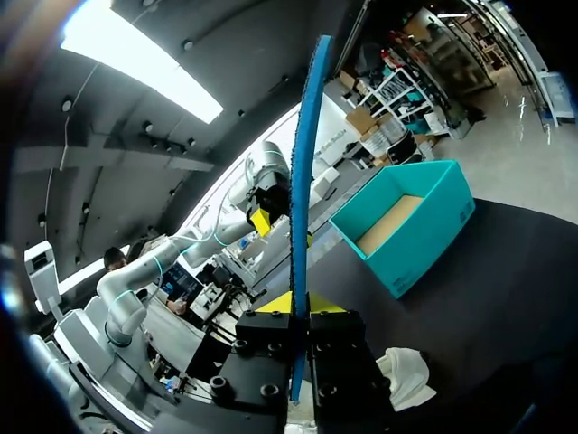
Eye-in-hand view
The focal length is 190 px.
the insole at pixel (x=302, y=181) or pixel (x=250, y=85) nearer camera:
The insole at pixel (x=302, y=181)
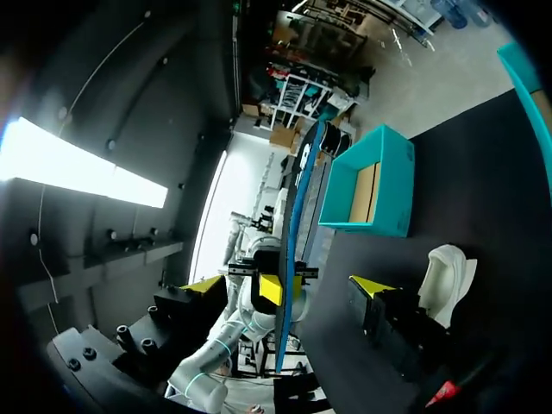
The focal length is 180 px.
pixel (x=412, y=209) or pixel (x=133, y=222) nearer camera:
Pixel (x=412, y=209)
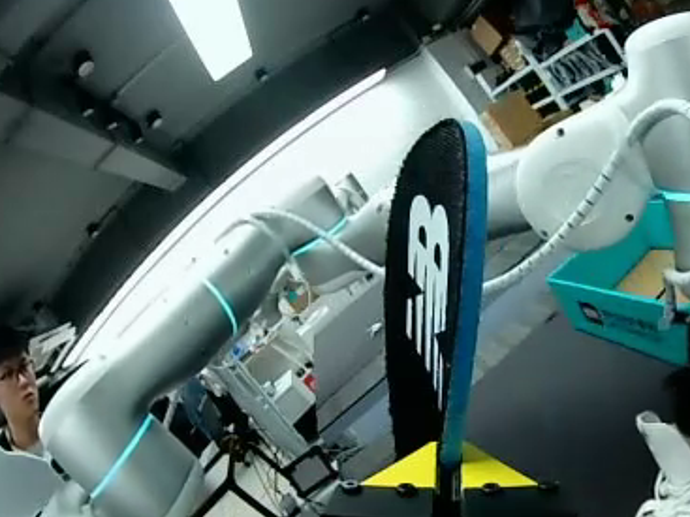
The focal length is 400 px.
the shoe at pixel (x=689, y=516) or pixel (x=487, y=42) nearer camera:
The shoe at pixel (x=689, y=516)
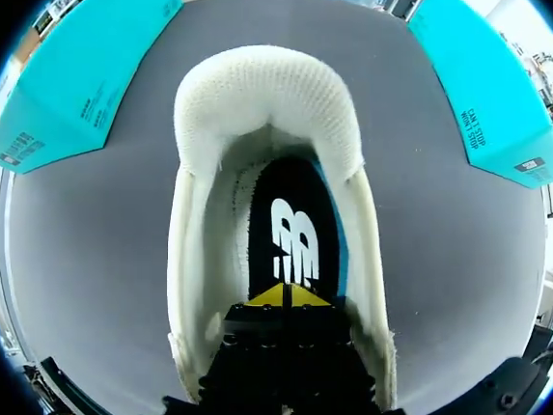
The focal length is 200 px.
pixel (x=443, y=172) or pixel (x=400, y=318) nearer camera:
Pixel (x=400, y=318)
